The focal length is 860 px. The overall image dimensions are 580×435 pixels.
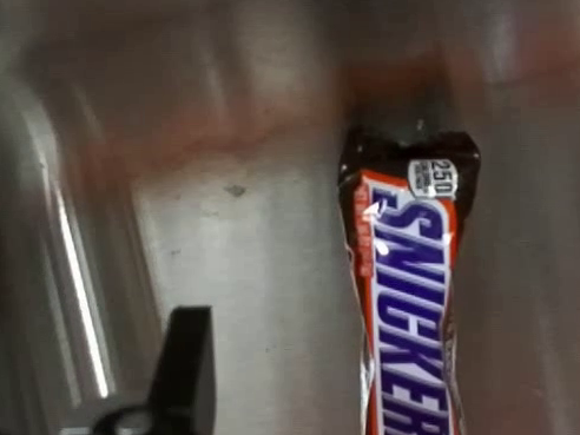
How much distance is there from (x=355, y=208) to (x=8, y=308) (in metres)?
0.10

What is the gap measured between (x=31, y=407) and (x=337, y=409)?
0.09 meters

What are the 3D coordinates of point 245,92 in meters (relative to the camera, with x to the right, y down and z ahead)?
(-0.013, -0.036, 0.249)

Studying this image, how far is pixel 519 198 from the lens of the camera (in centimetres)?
24.4

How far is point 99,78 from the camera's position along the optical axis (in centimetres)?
25.0

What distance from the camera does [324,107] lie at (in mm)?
247

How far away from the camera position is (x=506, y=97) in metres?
0.24

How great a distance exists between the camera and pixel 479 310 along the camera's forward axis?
9.70 inches

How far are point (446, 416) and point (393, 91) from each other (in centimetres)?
9.1

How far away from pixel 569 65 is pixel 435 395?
98mm

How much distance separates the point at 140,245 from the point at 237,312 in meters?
0.04

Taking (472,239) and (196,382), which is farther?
(472,239)

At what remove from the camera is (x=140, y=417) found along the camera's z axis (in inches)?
4.58

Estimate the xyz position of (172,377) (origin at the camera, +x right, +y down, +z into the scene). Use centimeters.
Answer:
(-1.8, 2.4, 13.0)

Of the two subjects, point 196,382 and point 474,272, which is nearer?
point 196,382

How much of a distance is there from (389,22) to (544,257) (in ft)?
0.26

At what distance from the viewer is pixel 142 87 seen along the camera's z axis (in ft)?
0.82

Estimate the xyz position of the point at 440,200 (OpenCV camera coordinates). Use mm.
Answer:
(39, -4, 226)

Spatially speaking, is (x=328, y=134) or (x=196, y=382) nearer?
(x=196, y=382)

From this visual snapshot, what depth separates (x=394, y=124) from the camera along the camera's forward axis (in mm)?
245

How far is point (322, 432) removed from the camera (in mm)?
251
